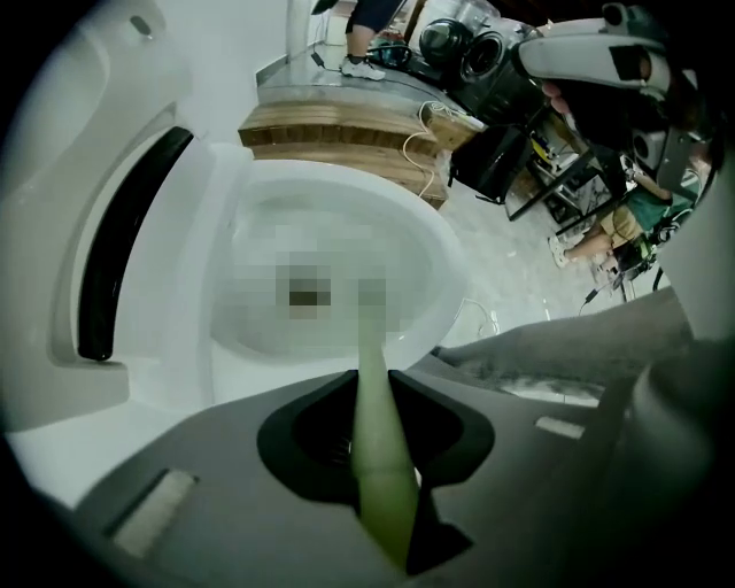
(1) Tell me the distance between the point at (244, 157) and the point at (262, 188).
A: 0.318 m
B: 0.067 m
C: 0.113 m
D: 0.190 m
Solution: B
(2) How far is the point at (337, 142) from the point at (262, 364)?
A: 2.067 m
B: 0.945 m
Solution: B
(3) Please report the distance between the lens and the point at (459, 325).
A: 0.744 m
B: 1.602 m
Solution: A
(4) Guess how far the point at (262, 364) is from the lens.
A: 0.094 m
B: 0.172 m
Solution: B
